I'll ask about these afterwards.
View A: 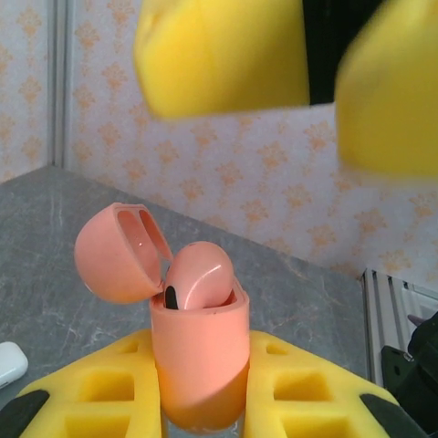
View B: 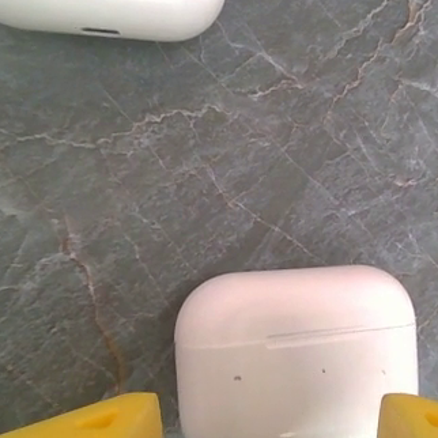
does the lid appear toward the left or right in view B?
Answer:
right
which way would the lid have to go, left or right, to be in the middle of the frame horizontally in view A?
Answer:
right
